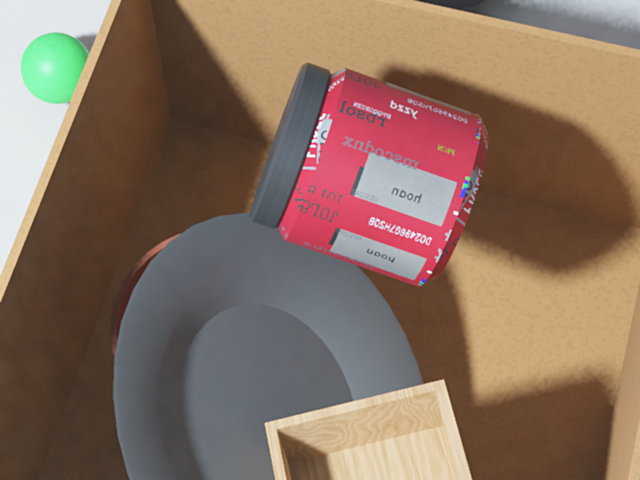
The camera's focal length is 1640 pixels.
Need depth of the ball at (53, 66) from the camera.
A. 528 mm
B. 291 mm
C. 957 mm
D. 161 mm
C.
Out of the spot at (158, 120) and the jar at (371, 173), which is closer in?
A. the jar at (371, 173)
B. the spot at (158, 120)
A.
I need to know if the spot at (180, 206) is closer than 1300 mm to the camera.
A. No
B. Yes
B.
Need depth of the spot at (125, 409) from the camera.
A. 1390 mm
B. 194 mm
C. 720 mm
D. 373 mm
C.
Is the camera more than 2000 mm away from the spot at (197, 121)?
A. Yes
B. No
B.
how far away is the spot at (182, 59) from the camera in this shot
A. 918 mm
B. 533 mm
C. 2724 mm
D. 1582 mm
A.
